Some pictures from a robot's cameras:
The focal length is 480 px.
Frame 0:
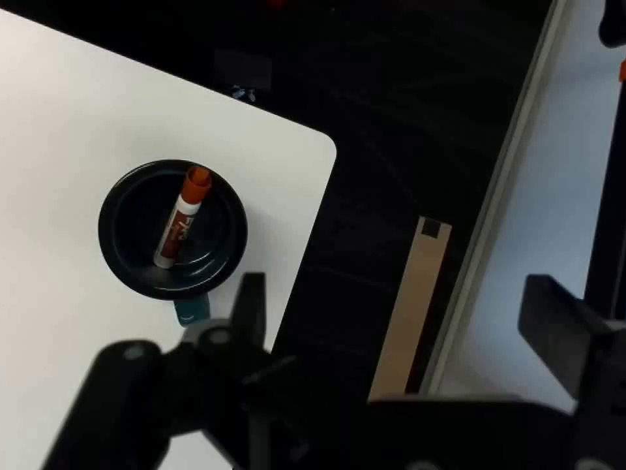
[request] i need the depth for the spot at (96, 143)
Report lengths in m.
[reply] 0.408 m
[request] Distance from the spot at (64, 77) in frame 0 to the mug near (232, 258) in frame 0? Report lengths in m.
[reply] 0.216 m
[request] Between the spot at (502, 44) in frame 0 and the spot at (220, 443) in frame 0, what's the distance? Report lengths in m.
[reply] 1.412 m
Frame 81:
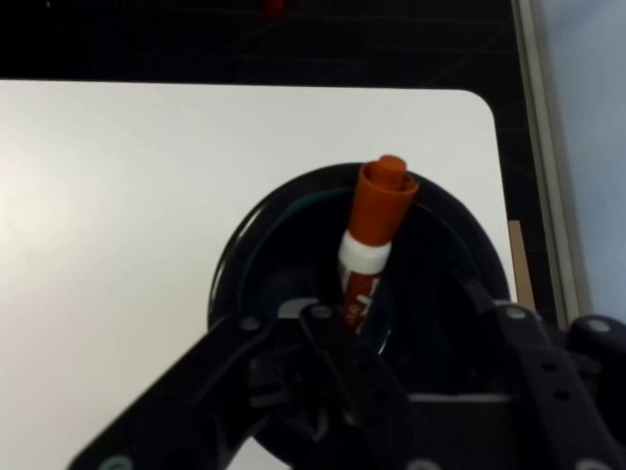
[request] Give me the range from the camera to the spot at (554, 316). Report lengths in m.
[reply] 1.112 m
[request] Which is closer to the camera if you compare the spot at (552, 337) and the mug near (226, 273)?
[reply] The spot at (552, 337)
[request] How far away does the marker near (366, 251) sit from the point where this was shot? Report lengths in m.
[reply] 0.155 m
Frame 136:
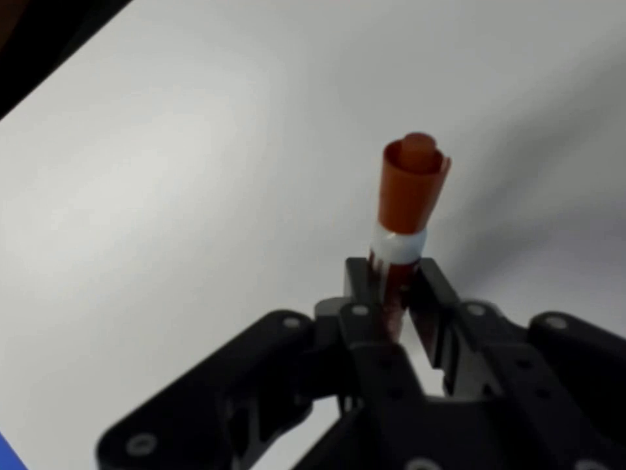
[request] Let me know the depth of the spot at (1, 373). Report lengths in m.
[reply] 0.306 m
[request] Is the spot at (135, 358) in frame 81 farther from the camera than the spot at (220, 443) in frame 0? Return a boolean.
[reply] True
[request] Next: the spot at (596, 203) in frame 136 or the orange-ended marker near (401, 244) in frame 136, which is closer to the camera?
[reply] The orange-ended marker near (401, 244) in frame 136
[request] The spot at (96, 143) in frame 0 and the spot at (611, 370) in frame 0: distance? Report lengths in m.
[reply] 0.410 m
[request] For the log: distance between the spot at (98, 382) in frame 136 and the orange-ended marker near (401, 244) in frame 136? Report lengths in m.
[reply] 0.233 m
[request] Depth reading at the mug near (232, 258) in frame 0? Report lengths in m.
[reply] 0.353 m
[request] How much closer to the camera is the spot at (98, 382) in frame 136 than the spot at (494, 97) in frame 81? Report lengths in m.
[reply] 0.878 m
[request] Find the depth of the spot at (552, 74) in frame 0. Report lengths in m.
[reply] 1.256 m
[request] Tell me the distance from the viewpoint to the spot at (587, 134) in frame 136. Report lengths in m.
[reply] 0.206 m
